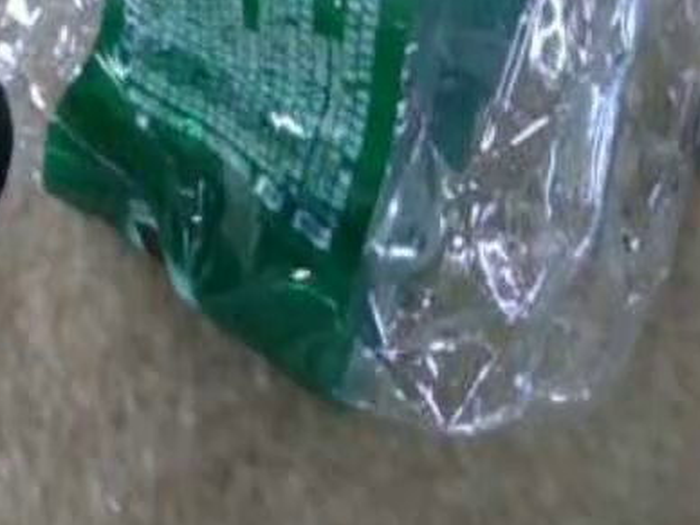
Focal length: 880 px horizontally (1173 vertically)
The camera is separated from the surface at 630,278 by 125 mm.
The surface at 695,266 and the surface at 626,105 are 20 mm apart.
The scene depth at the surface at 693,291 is 126 mm.
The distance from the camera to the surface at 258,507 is 130 mm.
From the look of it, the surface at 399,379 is 121 mm from the camera.
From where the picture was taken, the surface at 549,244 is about 120 mm away.
